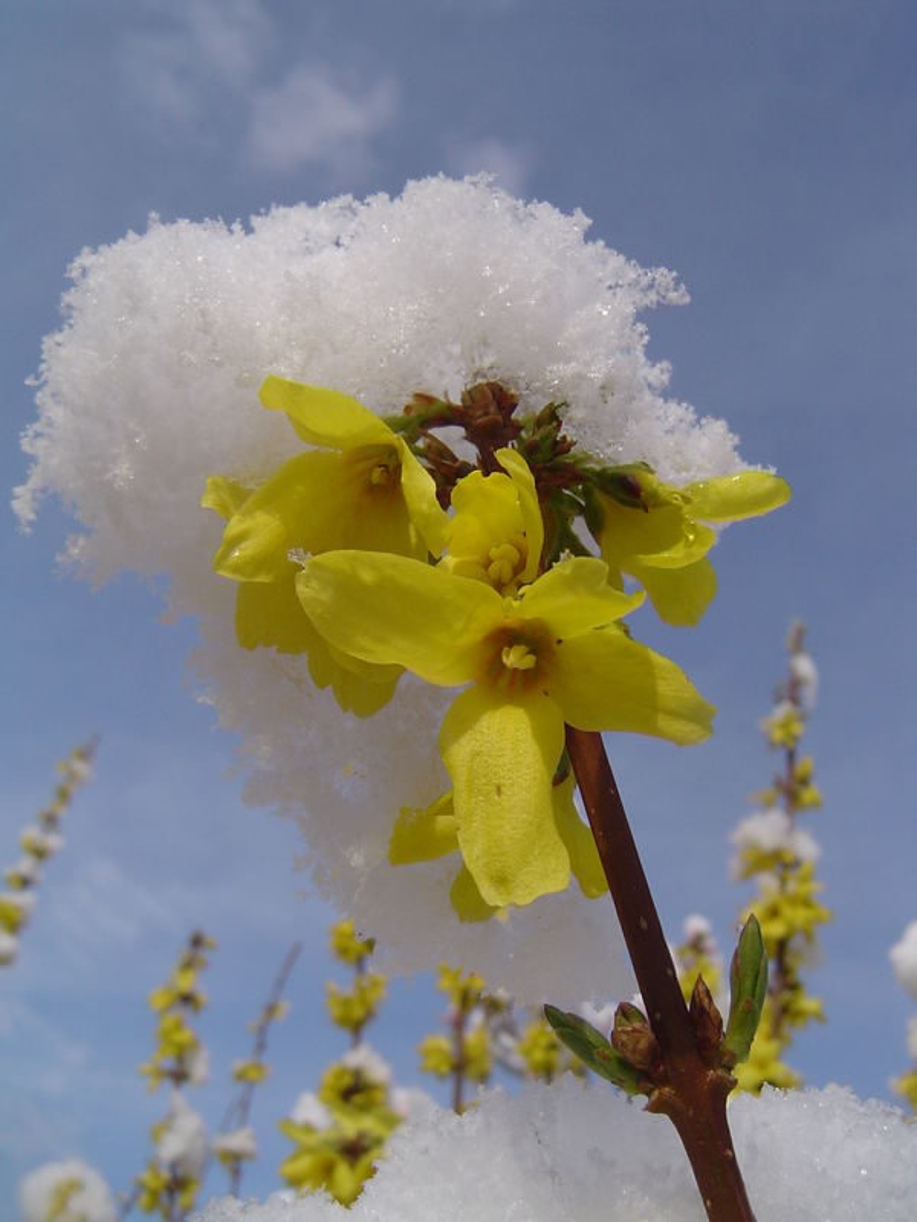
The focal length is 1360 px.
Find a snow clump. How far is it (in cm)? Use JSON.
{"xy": [376, 349], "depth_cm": 12.2}
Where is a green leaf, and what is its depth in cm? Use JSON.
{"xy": [746, 992], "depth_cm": 10.3}
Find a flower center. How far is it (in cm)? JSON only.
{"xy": [518, 657], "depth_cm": 10.3}
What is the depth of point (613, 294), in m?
0.129
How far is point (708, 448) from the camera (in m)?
0.128
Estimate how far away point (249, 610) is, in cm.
11.3
